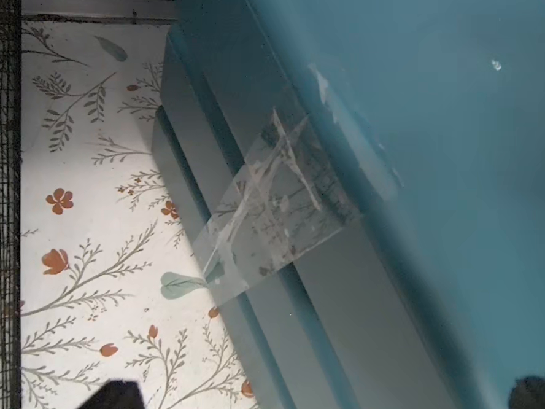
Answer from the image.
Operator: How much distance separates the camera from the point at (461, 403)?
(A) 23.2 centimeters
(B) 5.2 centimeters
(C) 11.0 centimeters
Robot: (C)
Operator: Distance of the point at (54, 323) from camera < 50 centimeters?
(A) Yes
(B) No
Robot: (A)
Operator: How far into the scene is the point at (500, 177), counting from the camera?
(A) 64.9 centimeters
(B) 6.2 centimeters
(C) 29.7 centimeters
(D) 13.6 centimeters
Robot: (D)
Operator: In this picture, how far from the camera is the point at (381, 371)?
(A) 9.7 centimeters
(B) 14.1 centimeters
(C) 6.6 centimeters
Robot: (B)
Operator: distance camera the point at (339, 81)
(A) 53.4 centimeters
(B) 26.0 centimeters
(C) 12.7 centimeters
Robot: (C)
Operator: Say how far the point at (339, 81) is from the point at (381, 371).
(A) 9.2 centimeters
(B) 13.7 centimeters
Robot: (A)
